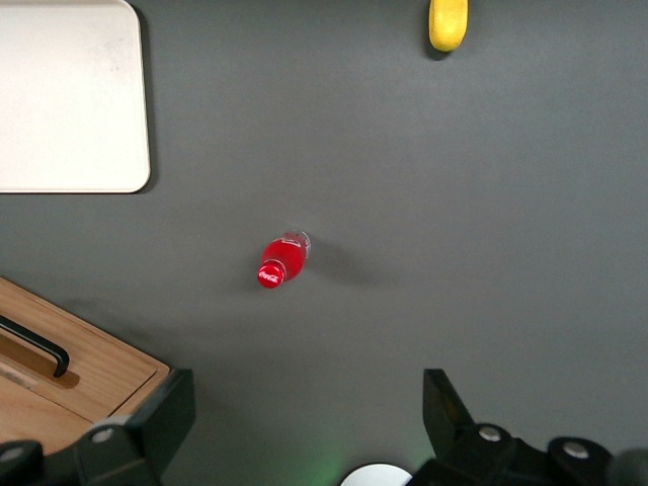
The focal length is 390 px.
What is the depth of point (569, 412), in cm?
64.5
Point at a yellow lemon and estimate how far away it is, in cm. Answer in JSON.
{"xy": [449, 17], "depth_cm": 50.3}
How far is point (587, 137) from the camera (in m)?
0.573
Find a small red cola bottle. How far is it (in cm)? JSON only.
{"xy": [285, 257], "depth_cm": 45.5}
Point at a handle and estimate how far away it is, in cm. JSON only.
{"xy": [7, 324], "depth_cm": 50.5}
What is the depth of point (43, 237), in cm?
61.4
